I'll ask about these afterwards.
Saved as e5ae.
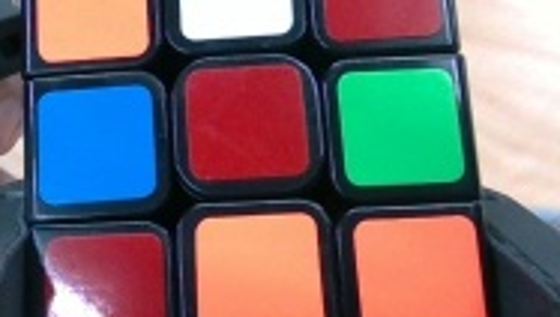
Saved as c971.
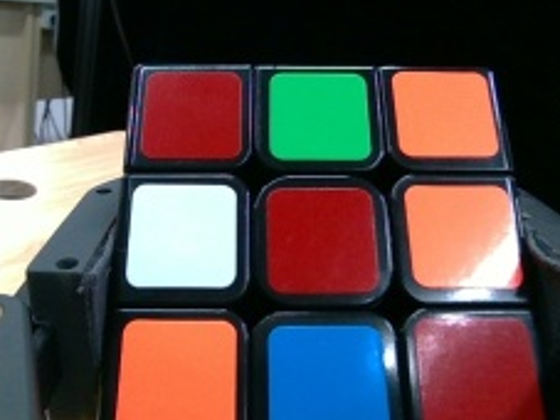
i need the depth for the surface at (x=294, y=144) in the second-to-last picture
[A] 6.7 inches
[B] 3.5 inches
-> B
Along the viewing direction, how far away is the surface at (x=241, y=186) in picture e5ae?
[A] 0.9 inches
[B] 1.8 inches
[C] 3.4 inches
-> C
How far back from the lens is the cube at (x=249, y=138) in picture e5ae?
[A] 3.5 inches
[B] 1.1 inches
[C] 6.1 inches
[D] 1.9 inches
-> A
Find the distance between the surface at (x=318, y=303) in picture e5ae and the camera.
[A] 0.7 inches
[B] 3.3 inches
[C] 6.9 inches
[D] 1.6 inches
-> B
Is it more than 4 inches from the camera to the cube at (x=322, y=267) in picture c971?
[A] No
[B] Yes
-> A
